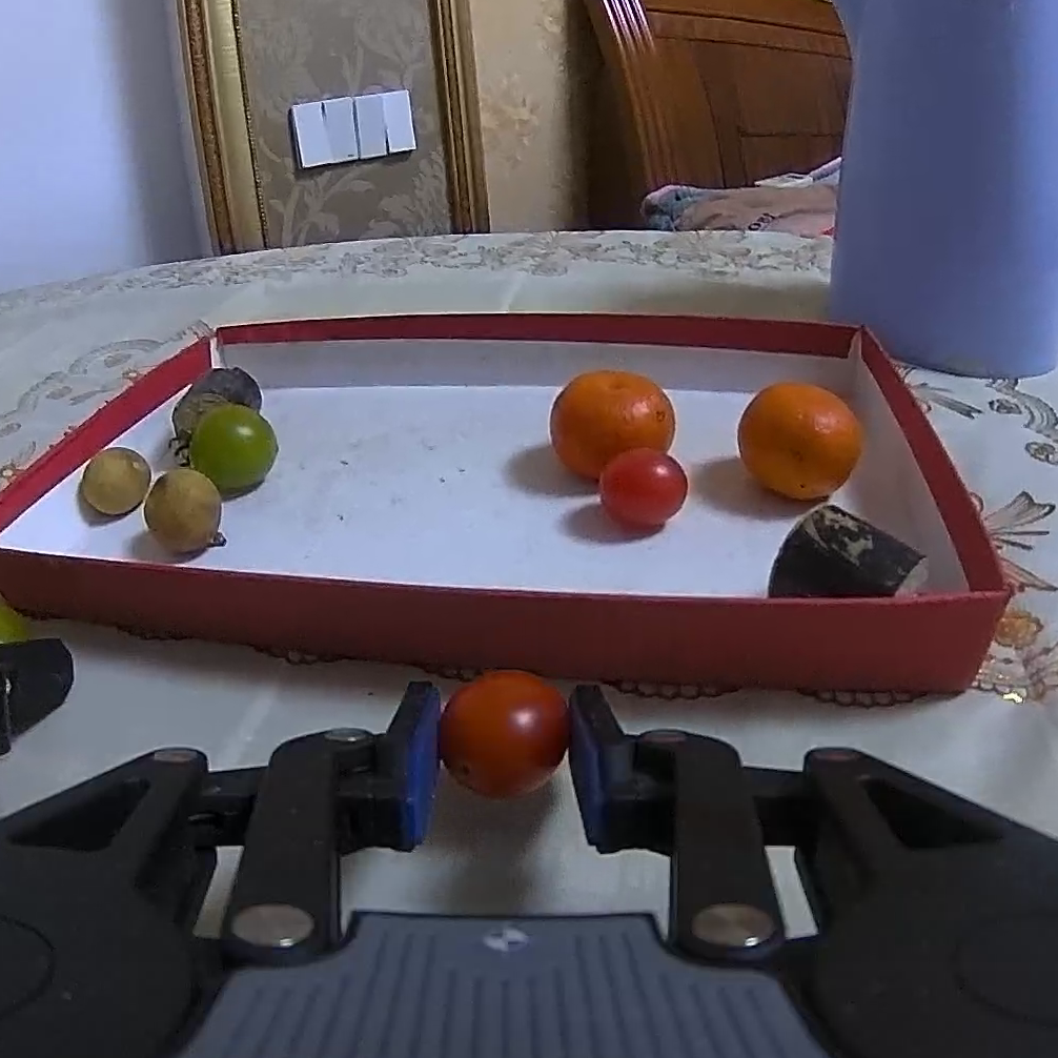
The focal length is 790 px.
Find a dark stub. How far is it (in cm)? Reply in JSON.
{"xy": [840, 560], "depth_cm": 18.5}
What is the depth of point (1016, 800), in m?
0.148
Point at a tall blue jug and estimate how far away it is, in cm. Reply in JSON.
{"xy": [957, 160], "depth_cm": 32.0}
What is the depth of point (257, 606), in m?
0.204
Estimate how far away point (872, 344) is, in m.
0.302
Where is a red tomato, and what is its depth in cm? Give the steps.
Location: (505, 731)
Edges: (504, 671), (504, 798)
Span in the image = 798 - 671 = 127 px
Actual span ≈ 2.3 cm
Depth = focal length * actual span / span in the image = 790 * 2.3 / 127 = 14.3 cm
